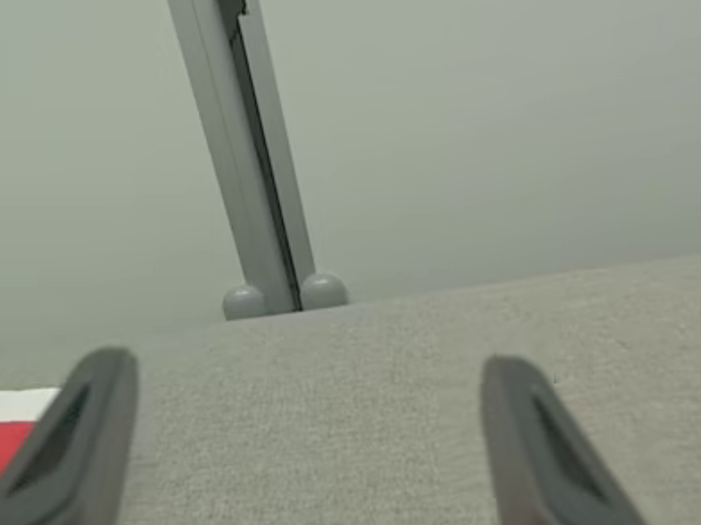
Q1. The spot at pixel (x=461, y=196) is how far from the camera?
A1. Approximately 71.5 centimeters.

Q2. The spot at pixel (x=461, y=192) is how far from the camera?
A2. Approximately 71.3 centimeters.

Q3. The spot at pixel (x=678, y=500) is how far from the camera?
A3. Approximately 28.2 centimeters.

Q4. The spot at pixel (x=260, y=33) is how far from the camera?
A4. Approximately 66.4 centimeters.

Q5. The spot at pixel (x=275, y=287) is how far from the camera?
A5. Approximately 76.4 centimeters.

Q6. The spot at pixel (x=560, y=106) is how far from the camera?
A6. Approximately 67.8 centimeters.

